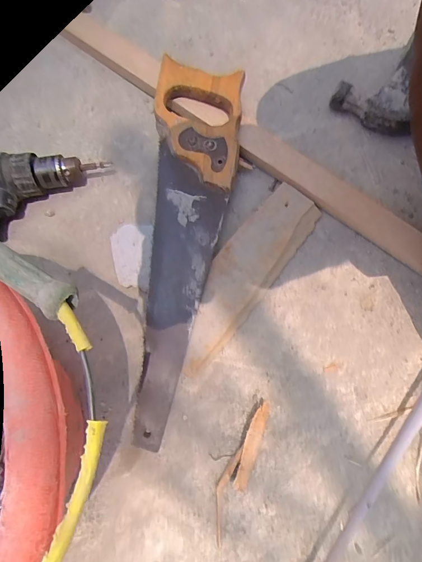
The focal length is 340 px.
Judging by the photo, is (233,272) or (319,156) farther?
(319,156)

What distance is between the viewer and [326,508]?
302 millimetres

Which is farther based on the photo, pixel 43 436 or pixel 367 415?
pixel 367 415

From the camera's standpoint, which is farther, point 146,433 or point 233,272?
point 233,272

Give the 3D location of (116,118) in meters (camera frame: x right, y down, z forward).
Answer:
(-0.116, -0.199, 0.420)

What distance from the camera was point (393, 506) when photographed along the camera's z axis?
0.300 metres

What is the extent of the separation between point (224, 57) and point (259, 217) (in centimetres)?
24.0

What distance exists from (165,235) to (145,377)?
14.1 centimetres

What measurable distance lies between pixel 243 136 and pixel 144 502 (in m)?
0.377

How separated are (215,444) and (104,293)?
18.6cm

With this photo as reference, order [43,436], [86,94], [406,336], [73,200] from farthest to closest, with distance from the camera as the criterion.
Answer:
1. [86,94]
2. [73,200]
3. [406,336]
4. [43,436]

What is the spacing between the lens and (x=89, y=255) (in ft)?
1.216

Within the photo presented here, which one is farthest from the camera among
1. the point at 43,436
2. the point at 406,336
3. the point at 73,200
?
the point at 73,200

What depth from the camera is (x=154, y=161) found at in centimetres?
40.2

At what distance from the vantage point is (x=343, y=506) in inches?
11.86

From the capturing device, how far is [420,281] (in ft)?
1.171

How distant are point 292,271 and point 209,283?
0.295 feet

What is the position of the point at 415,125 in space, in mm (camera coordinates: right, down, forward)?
(145, -111, 245)

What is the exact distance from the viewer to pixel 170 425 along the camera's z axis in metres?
0.320

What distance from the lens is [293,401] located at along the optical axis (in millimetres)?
325

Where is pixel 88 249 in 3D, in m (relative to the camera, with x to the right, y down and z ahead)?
(-0.133, -0.034, 0.373)

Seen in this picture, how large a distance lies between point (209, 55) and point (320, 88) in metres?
0.148

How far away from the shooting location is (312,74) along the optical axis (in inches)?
17.24
